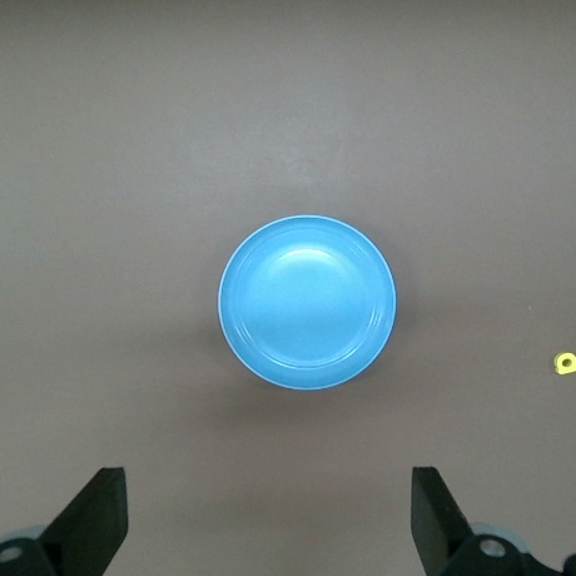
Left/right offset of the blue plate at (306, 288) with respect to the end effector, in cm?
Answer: Approximately 1.6 centimeters right.
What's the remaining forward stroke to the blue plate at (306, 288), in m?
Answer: Something like 0.400 meters.
